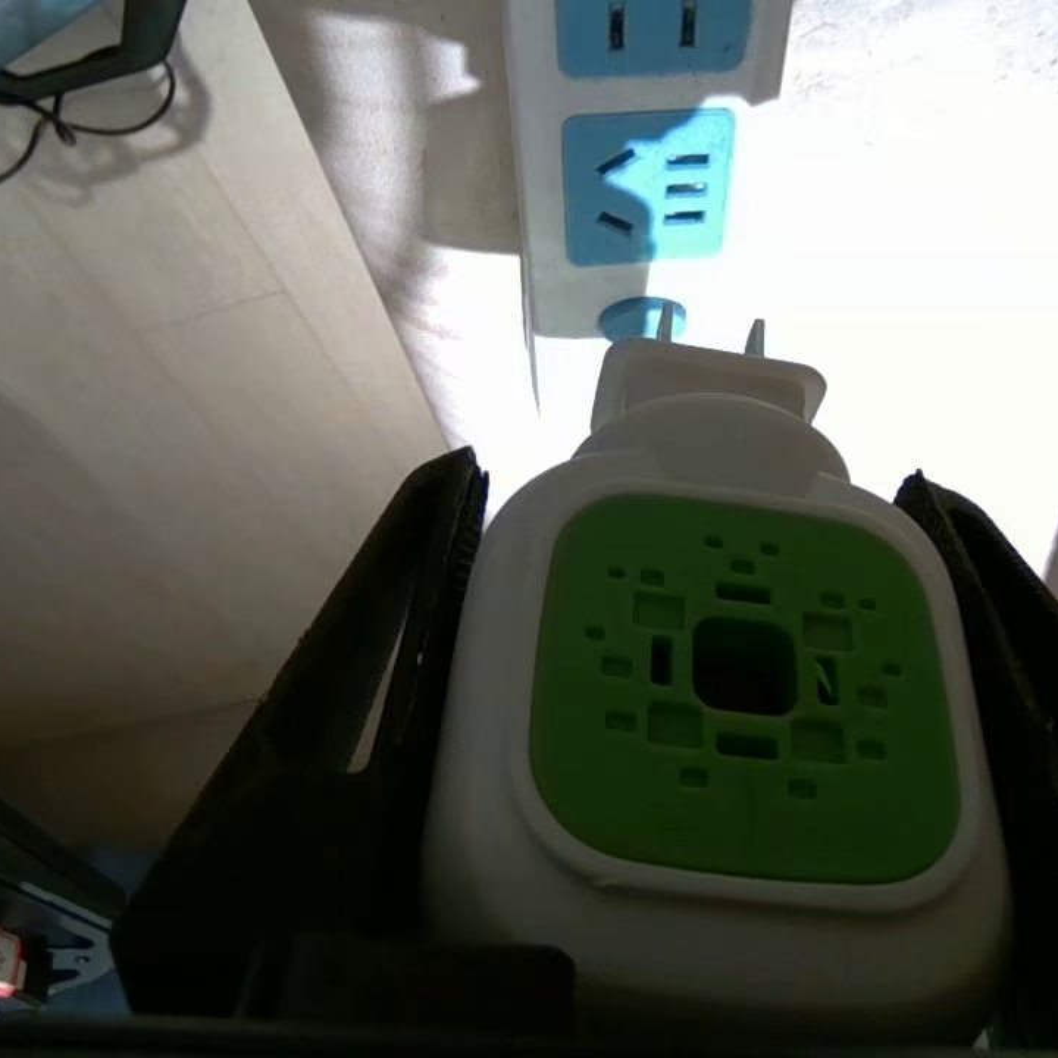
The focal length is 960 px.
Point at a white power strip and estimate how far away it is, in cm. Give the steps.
Pixel: (576, 291)
Opposite edges: (520, 210), (758, 210)
Span in the image = 758 - 520 = 238 px
Physical span ~ 6.2 cm
Distance = focal length * physical span / span in the image = 960 * 6.2 / 238 = 25.0 cm
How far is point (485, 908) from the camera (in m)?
0.075
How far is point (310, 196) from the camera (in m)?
1.079
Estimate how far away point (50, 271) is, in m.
1.140
